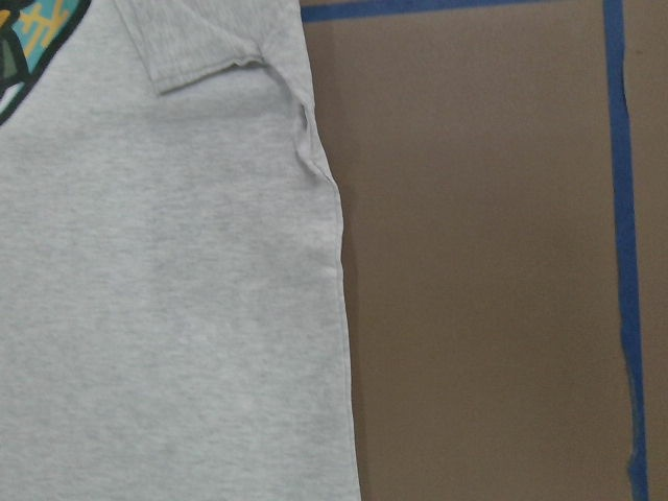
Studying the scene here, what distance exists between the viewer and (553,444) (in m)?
0.248

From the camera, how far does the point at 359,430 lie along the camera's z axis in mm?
261

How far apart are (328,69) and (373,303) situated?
13.5 cm

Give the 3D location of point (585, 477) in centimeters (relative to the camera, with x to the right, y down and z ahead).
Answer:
(12.8, 11.7, 24.6)

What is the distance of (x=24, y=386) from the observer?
0.279m

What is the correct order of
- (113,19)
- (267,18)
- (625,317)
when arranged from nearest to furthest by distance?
(625,317) → (267,18) → (113,19)

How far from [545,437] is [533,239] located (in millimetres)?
103

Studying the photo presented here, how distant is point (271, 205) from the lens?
0.888ft

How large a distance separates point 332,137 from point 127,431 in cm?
20.3

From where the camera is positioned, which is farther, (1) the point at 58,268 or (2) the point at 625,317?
(1) the point at 58,268

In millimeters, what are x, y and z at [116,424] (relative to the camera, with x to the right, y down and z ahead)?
(-124, 99, 273)

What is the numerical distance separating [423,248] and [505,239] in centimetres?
4.4

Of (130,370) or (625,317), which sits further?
(130,370)

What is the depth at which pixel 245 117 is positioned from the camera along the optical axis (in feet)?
0.912

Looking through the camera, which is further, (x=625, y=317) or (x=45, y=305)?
(x=45, y=305)

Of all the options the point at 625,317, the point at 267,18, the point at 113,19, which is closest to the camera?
the point at 625,317

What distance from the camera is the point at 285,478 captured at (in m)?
0.262

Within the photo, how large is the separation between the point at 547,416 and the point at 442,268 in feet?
0.305

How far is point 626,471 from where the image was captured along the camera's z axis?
244mm

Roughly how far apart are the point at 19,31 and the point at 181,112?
12.1cm

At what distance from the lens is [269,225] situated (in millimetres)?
270

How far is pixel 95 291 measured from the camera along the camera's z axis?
0.275 meters

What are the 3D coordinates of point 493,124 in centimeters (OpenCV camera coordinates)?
(8.6, -6.8, 26.2)
